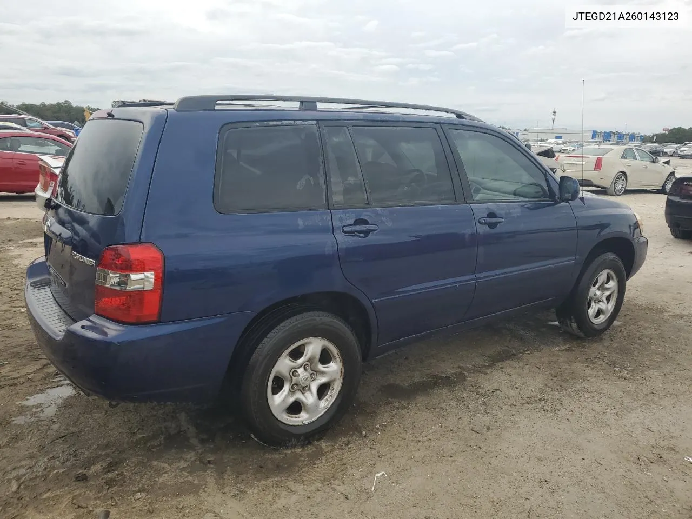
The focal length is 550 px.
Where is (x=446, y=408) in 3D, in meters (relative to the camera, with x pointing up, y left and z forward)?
(-0.92, -0.62, 3.41)

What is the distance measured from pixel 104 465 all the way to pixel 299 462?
0.96 meters

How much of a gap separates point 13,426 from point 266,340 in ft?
5.14

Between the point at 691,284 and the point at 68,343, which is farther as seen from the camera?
the point at 691,284

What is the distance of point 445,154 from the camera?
3.60 meters

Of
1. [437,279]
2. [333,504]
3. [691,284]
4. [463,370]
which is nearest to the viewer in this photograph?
[333,504]

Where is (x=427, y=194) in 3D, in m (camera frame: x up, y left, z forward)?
(0.40, -0.51, 3.44)

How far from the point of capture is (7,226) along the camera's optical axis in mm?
8734

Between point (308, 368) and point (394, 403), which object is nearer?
point (308, 368)

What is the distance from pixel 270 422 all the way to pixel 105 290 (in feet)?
3.41

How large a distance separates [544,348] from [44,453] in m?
3.57

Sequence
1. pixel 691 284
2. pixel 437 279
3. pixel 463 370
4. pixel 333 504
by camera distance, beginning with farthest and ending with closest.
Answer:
pixel 691 284, pixel 463 370, pixel 437 279, pixel 333 504

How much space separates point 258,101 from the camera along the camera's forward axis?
3014mm

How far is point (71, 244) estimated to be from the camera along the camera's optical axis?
2727mm

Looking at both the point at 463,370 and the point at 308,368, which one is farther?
the point at 463,370

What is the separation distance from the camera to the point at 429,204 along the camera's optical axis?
340 cm

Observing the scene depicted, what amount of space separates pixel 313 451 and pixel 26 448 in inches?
58.0

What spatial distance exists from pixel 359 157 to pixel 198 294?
1.25 meters

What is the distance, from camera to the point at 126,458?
279 centimetres

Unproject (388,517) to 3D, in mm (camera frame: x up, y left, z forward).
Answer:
(-1132, -186, 2420)

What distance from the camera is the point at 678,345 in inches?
178

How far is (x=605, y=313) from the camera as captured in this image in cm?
469

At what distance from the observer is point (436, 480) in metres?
2.69
